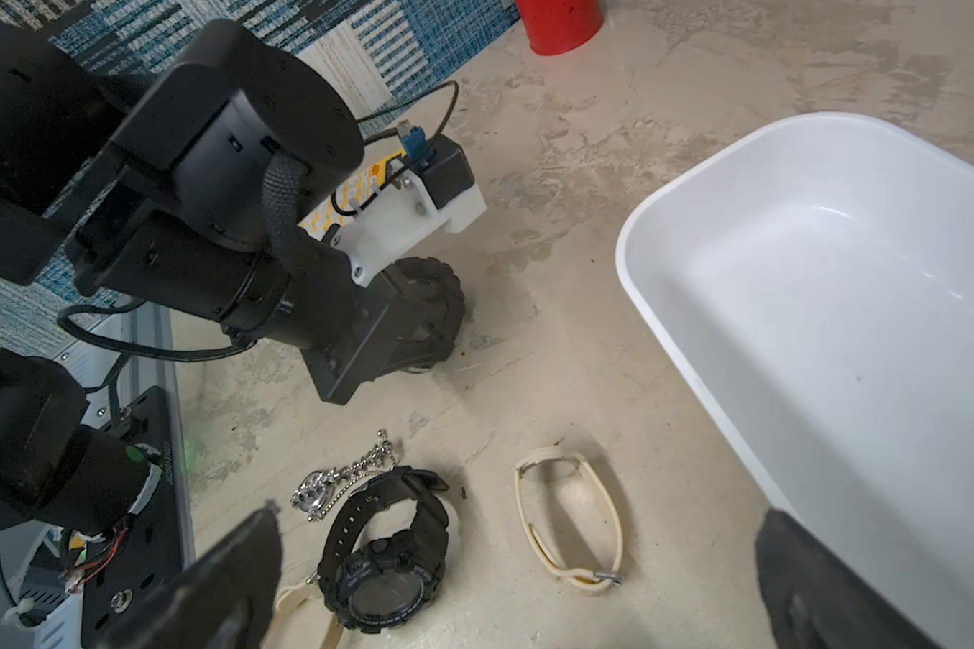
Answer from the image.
Would the white tub at (889, 318) appear on the right or left if this photo were shown unmirrored? Answer: Right
Where would you grab the white tub at (889, 318), its right or left side, to pull it in toward the middle of the image? Answer: Left
